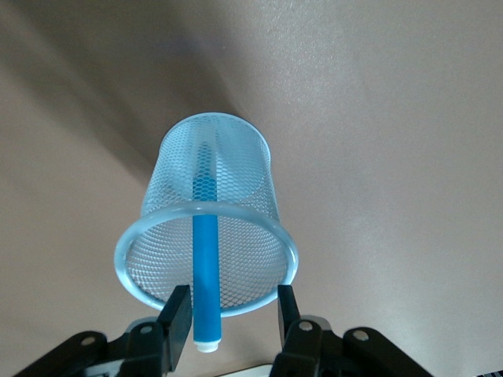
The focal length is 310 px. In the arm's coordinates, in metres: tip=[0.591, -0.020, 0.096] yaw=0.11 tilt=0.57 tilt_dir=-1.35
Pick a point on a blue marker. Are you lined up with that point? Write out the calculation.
Blue marker: pixel (205, 259)
Spot straight below the gripper: (230, 222)
Offset right in the picture ≈ -0.014 m
Offset up in the picture ≈ 0.018 m (measured parallel to the ground, though from here the point appears below the landing spot)
Picture right, in the arm's axes = (cos(yaw), sin(yaw)) = (cos(0.11), sin(0.11)) = (0.994, 0.110)
Picture up, in the arm's axes = (-sin(yaw), cos(yaw)) = (-0.110, 0.994)
Move = offset right * picture right + offset up * picture up = -0.014 * (0.994, 0.110) + 0.018 * (-0.110, 0.994) = (-0.016, 0.016) m
New position = tip + move = (0.591, -0.020) + (-0.016, 0.016) = (0.575, -0.004) m
Length of the move = sqrt((-0.016)^2 + 0.016^2) = 0.023 m
Lined up (within 0.02 m)? 0.023 >= 0.02, so no
